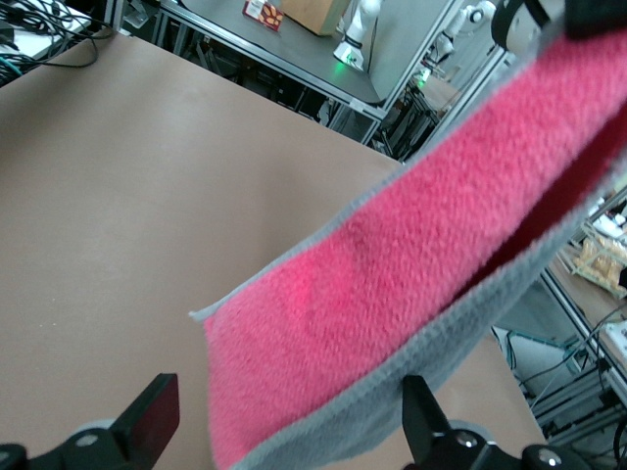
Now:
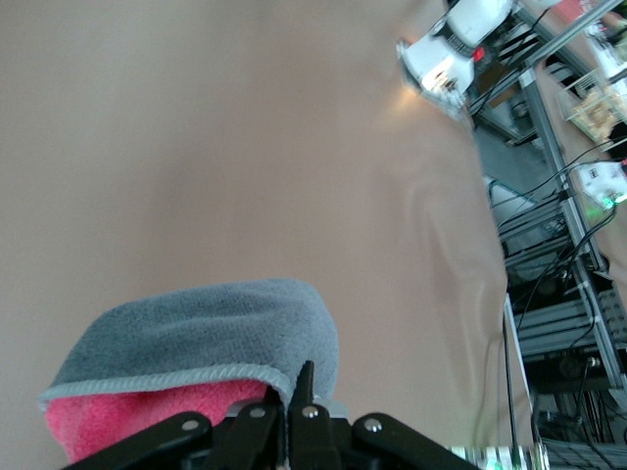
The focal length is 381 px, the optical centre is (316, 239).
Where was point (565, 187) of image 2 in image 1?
[601, 354]
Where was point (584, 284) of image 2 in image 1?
out of view
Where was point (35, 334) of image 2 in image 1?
out of view
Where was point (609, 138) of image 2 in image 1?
[620, 285]
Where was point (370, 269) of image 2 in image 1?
out of view
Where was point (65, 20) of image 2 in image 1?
[8, 338]
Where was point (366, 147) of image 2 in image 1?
hidden
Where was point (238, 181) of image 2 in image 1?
out of view
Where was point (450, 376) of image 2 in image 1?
out of view
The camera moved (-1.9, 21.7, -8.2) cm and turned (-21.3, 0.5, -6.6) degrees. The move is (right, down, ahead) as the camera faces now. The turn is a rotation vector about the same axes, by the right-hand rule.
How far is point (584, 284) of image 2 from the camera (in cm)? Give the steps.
In image 1: out of view, so can't triangulate
Depth: about 135.2 cm
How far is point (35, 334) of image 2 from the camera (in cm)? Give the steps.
In image 1: out of view, so can't triangulate
Depth: about 37.5 cm
